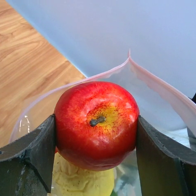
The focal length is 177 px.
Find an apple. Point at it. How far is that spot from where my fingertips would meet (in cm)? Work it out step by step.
Where the fingertips would meet: pixel (97, 120), depth ≈ 14.9 cm
Apple: pixel (97, 122), depth ≈ 12.1 cm
Ahead = object depth - fingertip depth = 12.1 - 14.9 = -2.8 cm
Right of the fingertips ≈ 0.0 cm
Down from the fingertips ≈ -0.2 cm
Distance = sqrt(ahead^2 + right^2 + down^2) = sqrt((-2.8)^2 + 0.0^2 + (-0.2)^2) = 2.8 cm
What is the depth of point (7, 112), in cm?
40.9
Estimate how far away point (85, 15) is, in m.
0.619
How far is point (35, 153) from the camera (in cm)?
8.5
